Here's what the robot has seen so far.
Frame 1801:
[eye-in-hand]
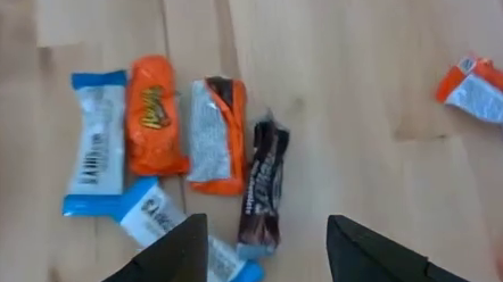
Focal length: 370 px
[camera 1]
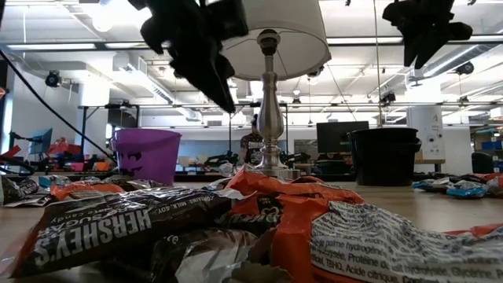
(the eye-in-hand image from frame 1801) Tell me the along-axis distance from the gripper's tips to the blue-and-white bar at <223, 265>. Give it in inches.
3.0 inches.

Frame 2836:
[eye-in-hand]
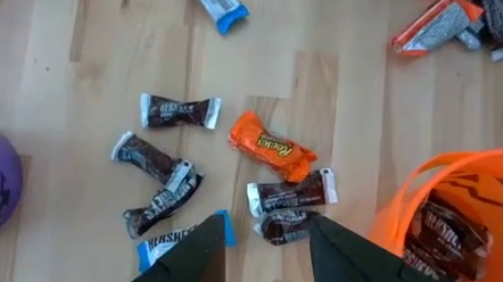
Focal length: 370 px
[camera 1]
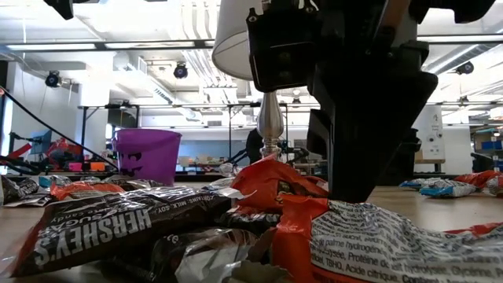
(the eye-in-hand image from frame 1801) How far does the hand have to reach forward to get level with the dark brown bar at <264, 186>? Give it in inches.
3.8 inches.

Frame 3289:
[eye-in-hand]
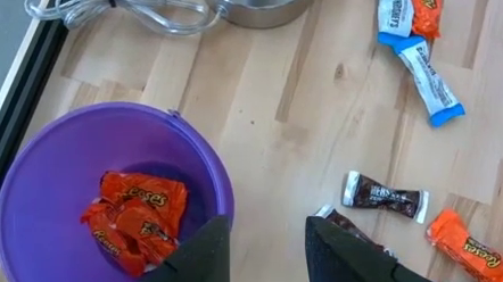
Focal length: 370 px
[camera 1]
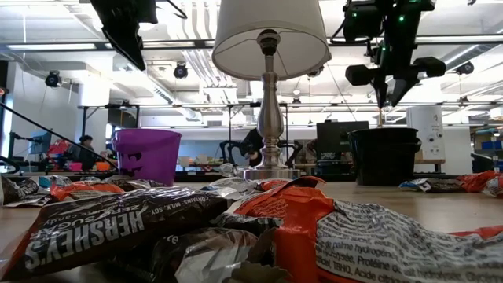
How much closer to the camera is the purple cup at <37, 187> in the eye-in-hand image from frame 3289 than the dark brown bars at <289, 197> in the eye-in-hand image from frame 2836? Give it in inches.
2.7 inches.

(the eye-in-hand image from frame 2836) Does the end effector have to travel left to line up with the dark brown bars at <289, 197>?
No.

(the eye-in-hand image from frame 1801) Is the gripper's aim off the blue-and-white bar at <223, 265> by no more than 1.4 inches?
No.

